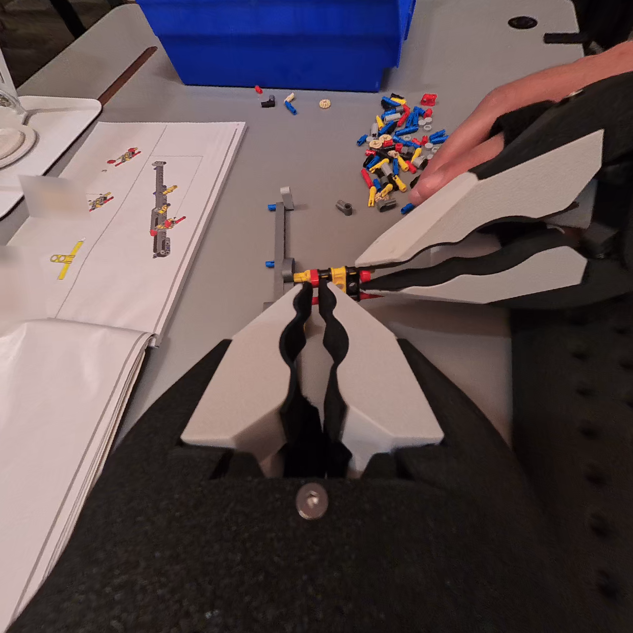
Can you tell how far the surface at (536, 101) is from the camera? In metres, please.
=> 0.121
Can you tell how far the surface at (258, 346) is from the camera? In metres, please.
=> 0.093
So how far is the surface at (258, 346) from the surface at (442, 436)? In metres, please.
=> 0.062
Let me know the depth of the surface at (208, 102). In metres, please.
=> 0.338
